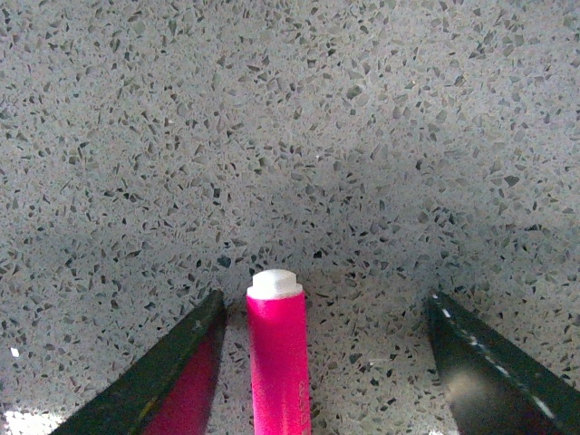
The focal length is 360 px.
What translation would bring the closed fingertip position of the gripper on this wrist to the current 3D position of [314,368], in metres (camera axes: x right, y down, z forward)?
(-0.001, 0.019, 0.000)

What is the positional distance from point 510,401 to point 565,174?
6.6 centimetres

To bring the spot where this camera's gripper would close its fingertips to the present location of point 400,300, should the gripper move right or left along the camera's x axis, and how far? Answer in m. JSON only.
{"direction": "right", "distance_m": 0.022}

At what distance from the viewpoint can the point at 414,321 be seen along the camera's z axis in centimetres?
10.0

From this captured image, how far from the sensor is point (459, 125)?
0.099 meters

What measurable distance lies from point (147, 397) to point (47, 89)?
91 millimetres

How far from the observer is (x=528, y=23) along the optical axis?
9.8cm

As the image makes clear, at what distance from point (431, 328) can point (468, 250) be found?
0.93 inches

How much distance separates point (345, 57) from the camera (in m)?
0.100

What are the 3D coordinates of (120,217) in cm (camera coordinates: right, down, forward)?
(-4.8, -0.1, 10.2)

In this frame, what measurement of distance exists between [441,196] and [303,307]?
4.9cm

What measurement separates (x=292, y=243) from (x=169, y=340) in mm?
40

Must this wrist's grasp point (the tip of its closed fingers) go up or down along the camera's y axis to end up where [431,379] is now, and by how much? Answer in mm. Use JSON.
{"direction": "down", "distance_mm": 21}

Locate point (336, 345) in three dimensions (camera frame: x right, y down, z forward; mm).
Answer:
(13, 35, 100)

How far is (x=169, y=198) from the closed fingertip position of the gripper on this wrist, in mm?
51

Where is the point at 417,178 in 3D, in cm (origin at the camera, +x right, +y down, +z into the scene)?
(3.5, -1.2, 9.9)

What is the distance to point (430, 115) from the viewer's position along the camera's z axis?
9.9 cm

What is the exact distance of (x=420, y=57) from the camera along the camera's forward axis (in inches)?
3.91

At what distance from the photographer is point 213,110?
3.97 inches

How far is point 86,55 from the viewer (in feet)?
0.335

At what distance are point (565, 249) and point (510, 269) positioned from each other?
0.052ft

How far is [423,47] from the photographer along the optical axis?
99 mm
